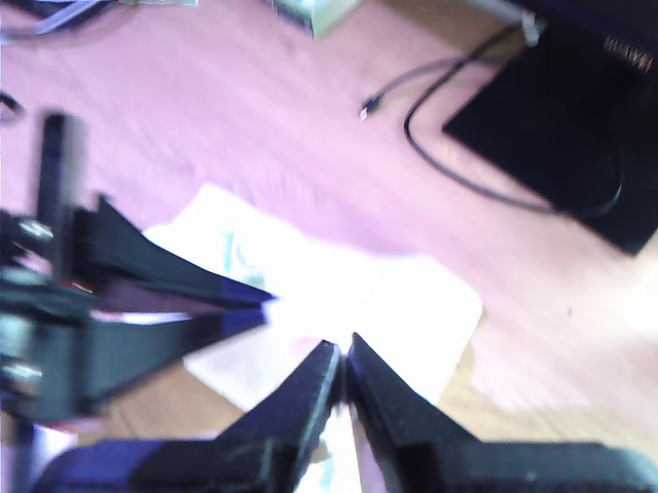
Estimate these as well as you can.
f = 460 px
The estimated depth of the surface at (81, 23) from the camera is 47.2 centimetres.
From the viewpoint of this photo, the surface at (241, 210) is 37.6 centimetres away.
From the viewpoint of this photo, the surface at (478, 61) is 44.5 centimetres away.
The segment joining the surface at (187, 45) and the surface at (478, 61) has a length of 28.3 centimetres.
